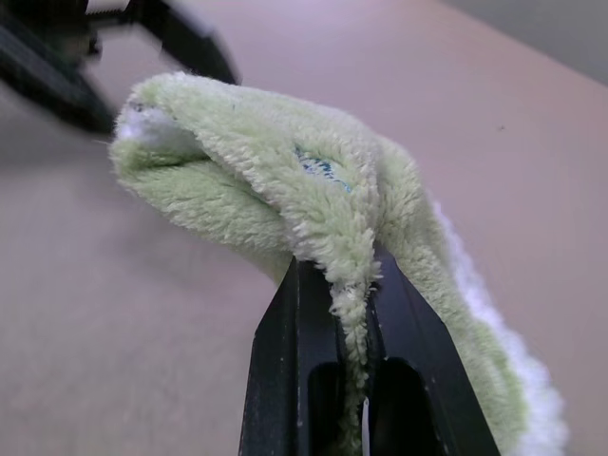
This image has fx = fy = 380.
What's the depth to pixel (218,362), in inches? approximately 6.0 in
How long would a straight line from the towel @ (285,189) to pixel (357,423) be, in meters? approximately 0.045 m
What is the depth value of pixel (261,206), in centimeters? approximately 8.7 cm
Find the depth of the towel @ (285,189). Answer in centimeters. approximately 7.6 cm
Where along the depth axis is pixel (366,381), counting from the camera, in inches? approximately 2.6 in
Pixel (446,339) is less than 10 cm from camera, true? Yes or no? yes
